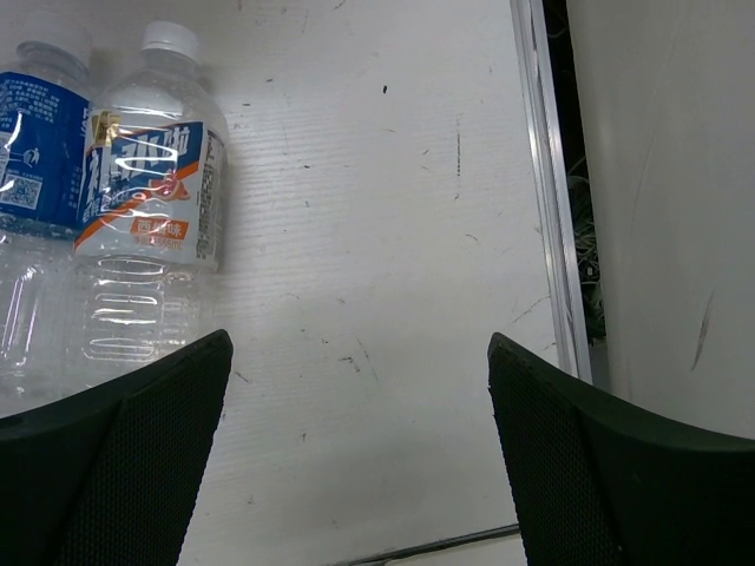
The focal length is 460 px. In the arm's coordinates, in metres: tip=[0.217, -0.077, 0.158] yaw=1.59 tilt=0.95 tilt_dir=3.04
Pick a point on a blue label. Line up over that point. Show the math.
Blue label: at (43, 117)
Spot straight below the gripper: (330, 328)
Error right in the picture ≈ -0.144 m
Error up in the picture ≈ 0.103 m
Picture right, in the arm's axes = (cos(yaw), sin(yaw)) = (cos(1.59), sin(1.59)) = (-0.019, 1.000)
Picture up, in the arm's axes = (-sin(yaw), cos(yaw)) = (-1.000, -0.019)
Move = error right * picture right + error up * picture up = -0.144 * (-0.019, 1.000) + 0.103 * (-1.000, -0.019) = (-0.100, -0.146) m
Goal = tip + move = (0.217, -0.077) + (-0.100, -0.146) = (0.117, -0.223) m
Distance to move = sqrt((-0.100)^2 + (-0.146)^2) = 0.177 m
Lined up to begin with (within 0.02 m)? 0.177 >= 0.02, so no
